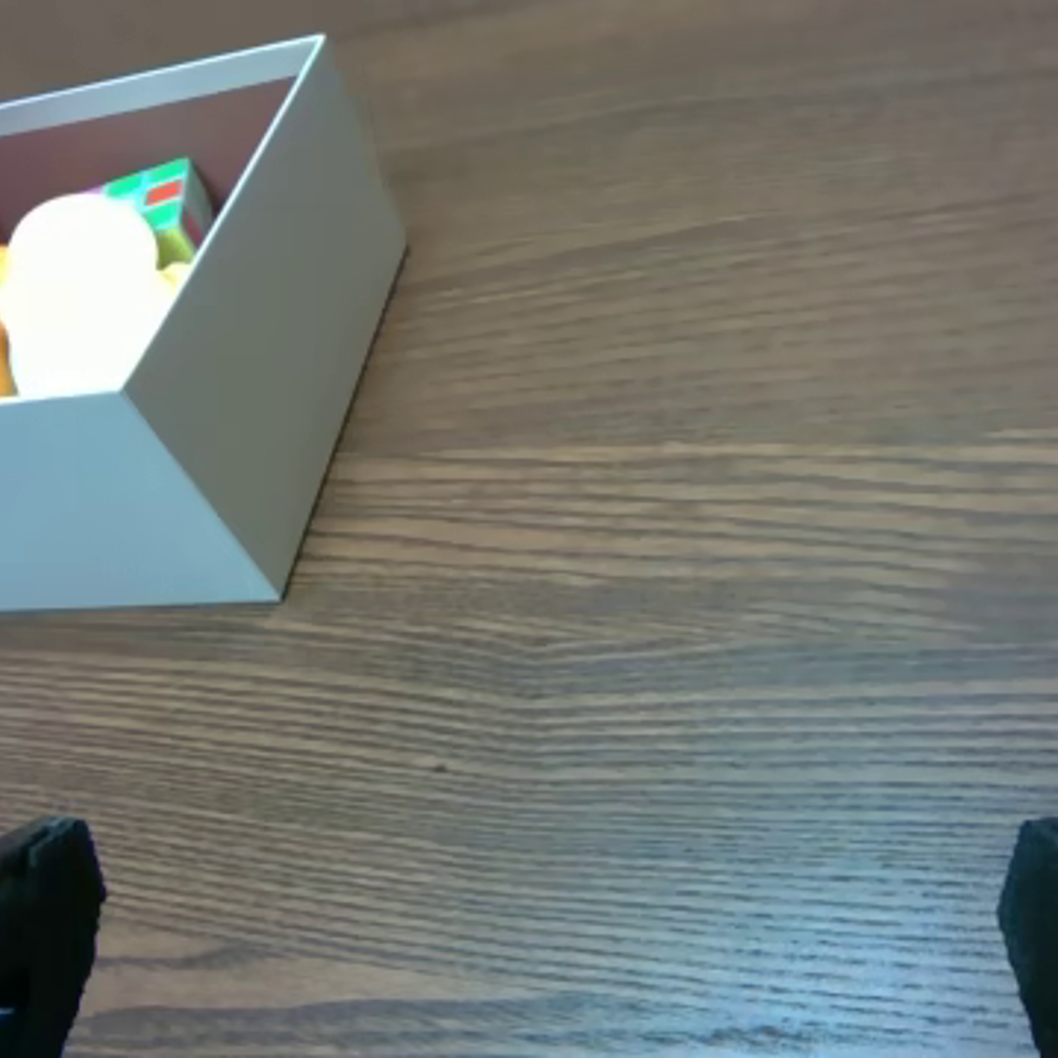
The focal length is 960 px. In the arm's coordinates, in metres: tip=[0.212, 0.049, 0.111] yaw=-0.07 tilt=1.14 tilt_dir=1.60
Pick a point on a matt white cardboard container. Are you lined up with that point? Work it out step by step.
Matt white cardboard container: pixel (210, 383)
Where the gripper would land if lowered straight down: below the picture
Gap right in the picture: about -0.107 m
Gap up in the picture: about 0.165 m
Picture right, in the arm's axes = (cos(yaw), sin(yaw)) = (cos(-0.07), sin(-0.07)) = (0.998, -0.070)
Picture up, in the arm's axes = (-sin(yaw), cos(yaw)) = (0.070, 0.998)
Move = gap right * picture right + gap up * picture up = -0.107 * (0.998, -0.070) + 0.165 * (0.070, 0.998) = (-0.095, 0.172) m
Goal = tip + move = (0.212, 0.049) + (-0.095, 0.172) = (0.117, 0.221) m
Distance to move = sqrt((-0.095)^2 + 0.172^2) = 0.196 m
Lined up (within 0.02 m)? 0.196 >= 0.02, so no
